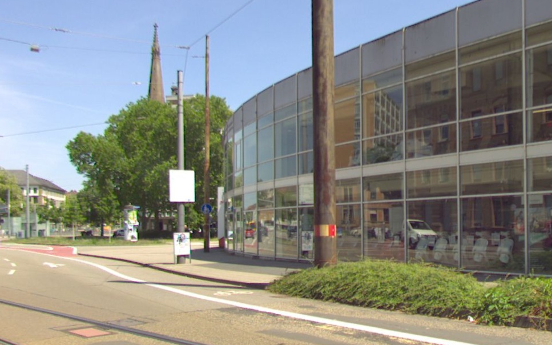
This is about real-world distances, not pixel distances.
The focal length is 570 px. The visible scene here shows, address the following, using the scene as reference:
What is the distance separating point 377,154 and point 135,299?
34.6 ft

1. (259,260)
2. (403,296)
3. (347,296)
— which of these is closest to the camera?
(403,296)

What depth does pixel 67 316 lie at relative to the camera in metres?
10.3

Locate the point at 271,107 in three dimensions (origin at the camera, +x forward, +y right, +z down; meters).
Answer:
(23.92, -0.11, -2.59)

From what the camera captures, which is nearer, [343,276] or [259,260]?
[343,276]

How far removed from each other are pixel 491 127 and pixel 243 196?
14479 mm

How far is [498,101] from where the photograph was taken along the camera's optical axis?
2079 centimetres

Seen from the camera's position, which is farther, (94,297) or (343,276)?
(94,297)

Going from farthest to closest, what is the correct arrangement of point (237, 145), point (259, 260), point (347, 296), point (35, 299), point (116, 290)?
1. point (237, 145)
2. point (259, 260)
3. point (116, 290)
4. point (35, 299)
5. point (347, 296)

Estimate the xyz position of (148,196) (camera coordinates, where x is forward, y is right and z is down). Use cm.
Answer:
(7881, -1665, 318)

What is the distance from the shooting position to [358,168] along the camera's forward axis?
18203mm

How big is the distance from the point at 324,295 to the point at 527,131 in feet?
20.9

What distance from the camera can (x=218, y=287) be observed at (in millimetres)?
15920

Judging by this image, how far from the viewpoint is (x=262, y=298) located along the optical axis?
12786 mm

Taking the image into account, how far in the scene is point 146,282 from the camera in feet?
59.5

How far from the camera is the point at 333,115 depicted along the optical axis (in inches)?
942

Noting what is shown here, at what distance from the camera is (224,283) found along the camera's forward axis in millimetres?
15818

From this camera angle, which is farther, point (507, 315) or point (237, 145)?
point (237, 145)

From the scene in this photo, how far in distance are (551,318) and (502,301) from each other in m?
0.79

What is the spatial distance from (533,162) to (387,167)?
4681mm

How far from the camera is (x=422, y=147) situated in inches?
677

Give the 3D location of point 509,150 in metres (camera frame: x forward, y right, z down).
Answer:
(13.50, 5.76, -0.55)

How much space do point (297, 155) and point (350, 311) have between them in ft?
39.8
